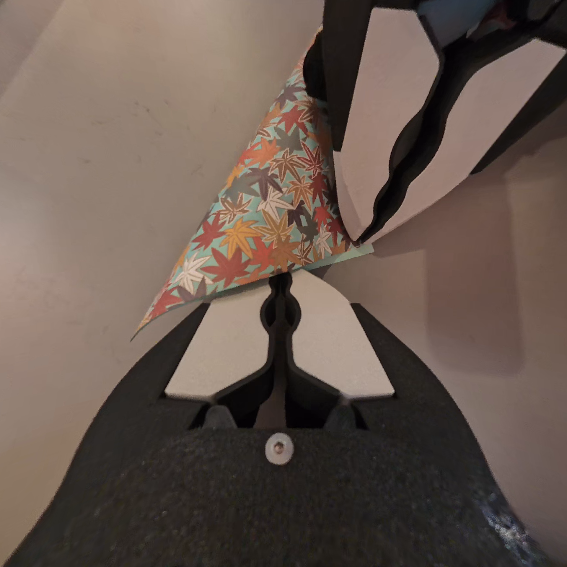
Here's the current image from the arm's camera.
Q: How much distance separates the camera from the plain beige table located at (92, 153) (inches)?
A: I'd estimate 6.6 inches.
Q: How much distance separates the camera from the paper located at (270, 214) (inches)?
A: I'd estimate 4.3 inches.
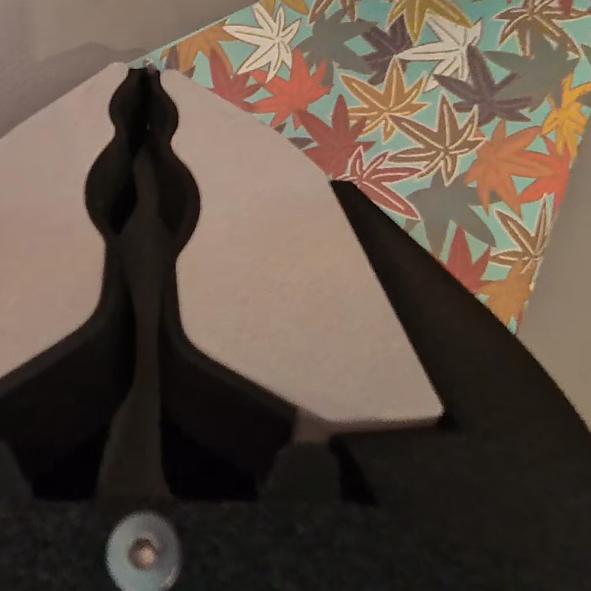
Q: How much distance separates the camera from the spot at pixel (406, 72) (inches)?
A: I'd estimate 5.4 inches.
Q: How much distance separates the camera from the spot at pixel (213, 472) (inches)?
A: I'd estimate 6.5 inches.
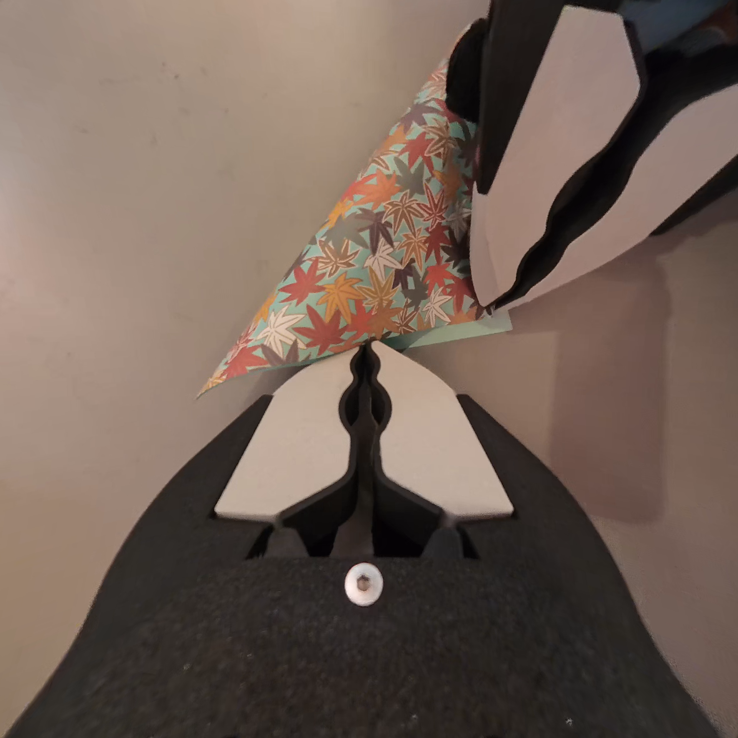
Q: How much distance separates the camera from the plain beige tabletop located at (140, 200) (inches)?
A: I'd estimate 6.3 inches.
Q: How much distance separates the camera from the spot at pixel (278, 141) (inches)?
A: I'd estimate 6.4 inches.
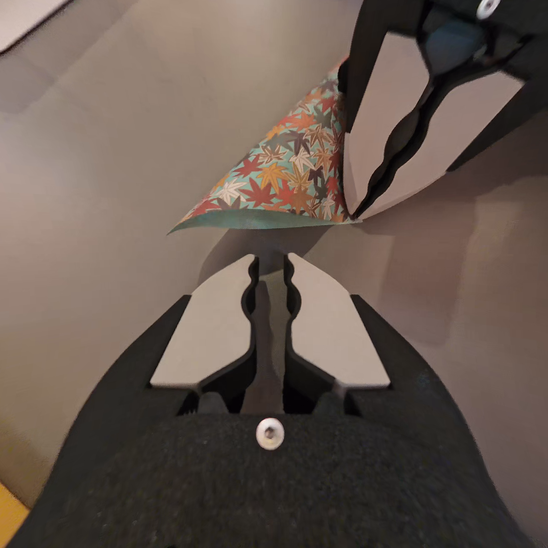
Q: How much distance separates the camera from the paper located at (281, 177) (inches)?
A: I'd estimate 5.1 inches.
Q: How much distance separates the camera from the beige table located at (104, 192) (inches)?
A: I'd estimate 7.2 inches.
